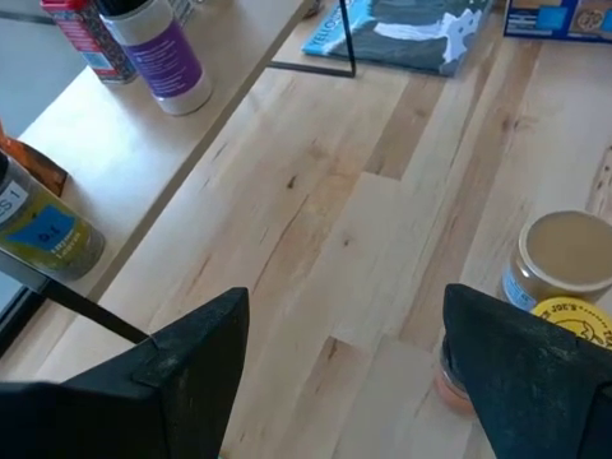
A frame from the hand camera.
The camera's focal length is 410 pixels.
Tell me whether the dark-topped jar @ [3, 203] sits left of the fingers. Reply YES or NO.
YES
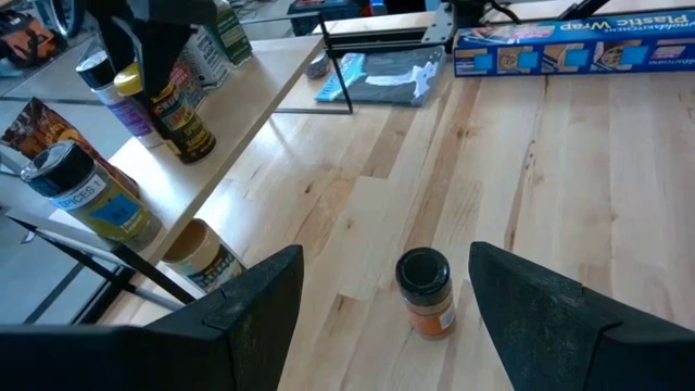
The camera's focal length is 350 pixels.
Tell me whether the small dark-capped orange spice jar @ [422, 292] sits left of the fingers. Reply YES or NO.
NO
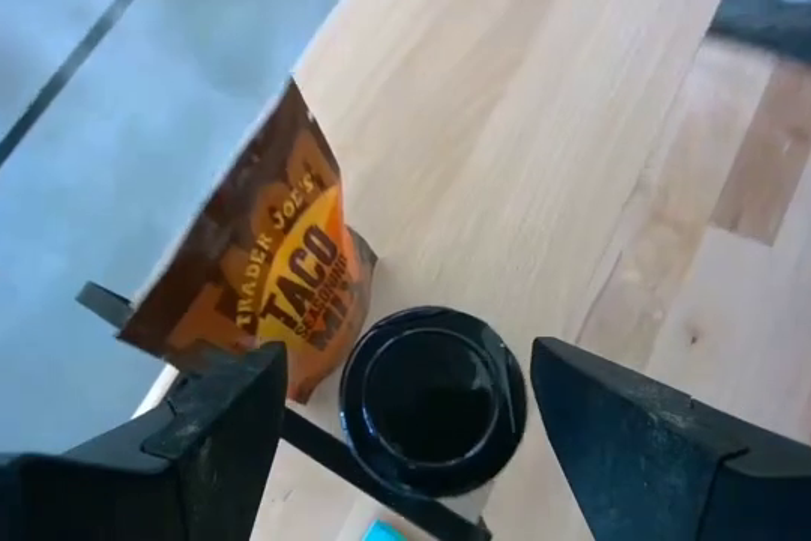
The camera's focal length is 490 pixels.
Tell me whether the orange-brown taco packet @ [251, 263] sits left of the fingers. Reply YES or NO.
YES
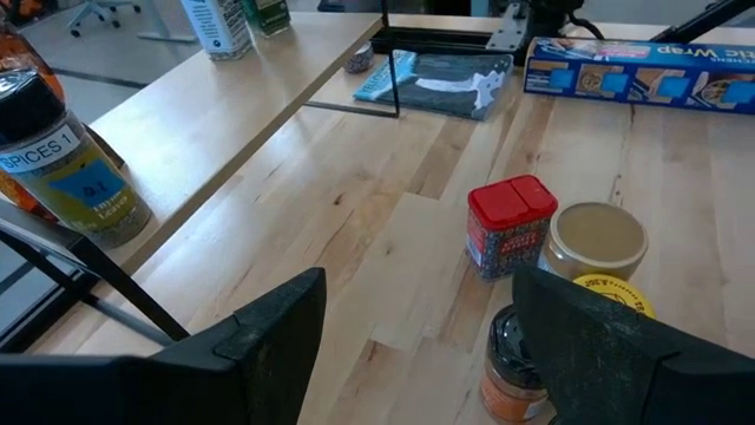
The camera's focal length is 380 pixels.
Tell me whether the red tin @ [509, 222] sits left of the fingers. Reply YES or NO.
NO
